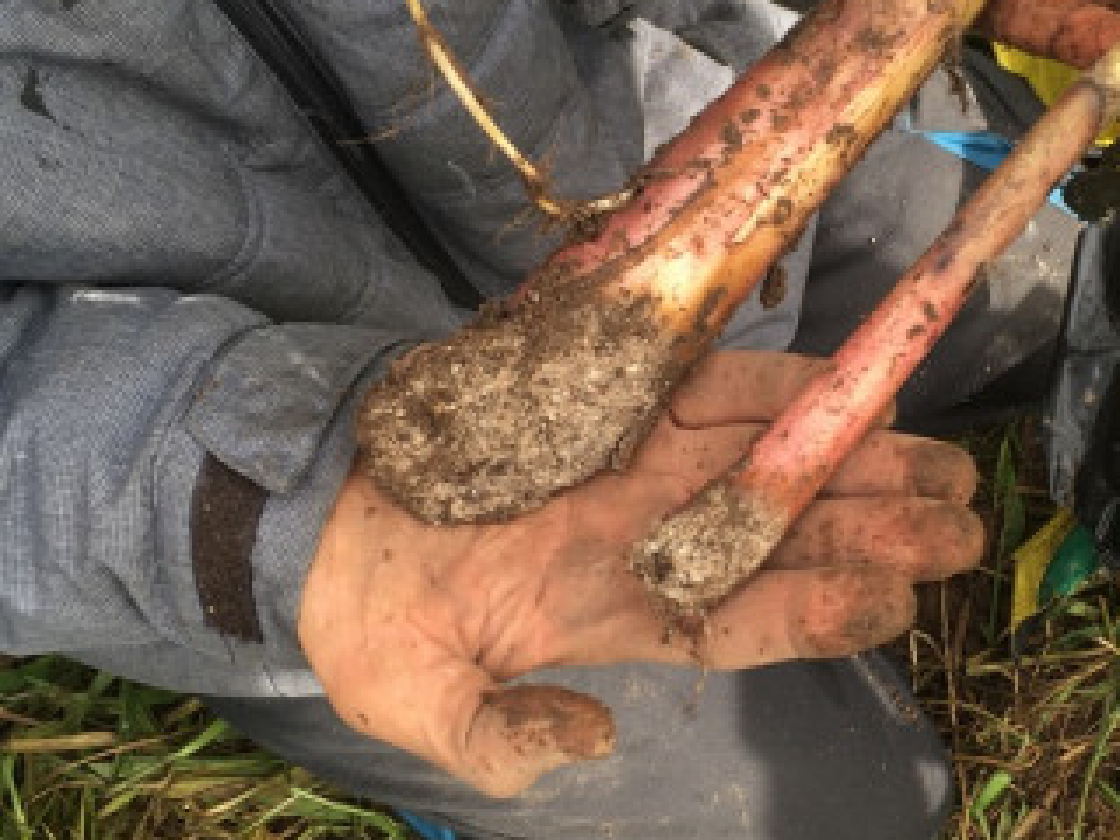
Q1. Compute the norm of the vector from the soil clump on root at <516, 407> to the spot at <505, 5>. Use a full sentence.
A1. In the real scene, the soil clump on root at <516, 407> and the spot at <505, 5> are separated by 13.3 centimeters, point to point.

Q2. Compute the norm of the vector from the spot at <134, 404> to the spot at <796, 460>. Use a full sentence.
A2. In the real scene, the spot at <134, 404> and the spot at <796, 460> are separated by 17.1 centimeters, point to point.

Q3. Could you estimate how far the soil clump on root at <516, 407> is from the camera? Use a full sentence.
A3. The camera's distance to the soil clump on root at <516, 407> comes out to 55.8 centimeters.

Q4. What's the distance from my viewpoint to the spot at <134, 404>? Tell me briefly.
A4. The spot at <134, 404> sits 56.2 centimeters from the camera.

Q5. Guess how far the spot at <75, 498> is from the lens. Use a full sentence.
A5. The estimated depth of the spot at <75, 498> from the camera is 56.4 centimeters.

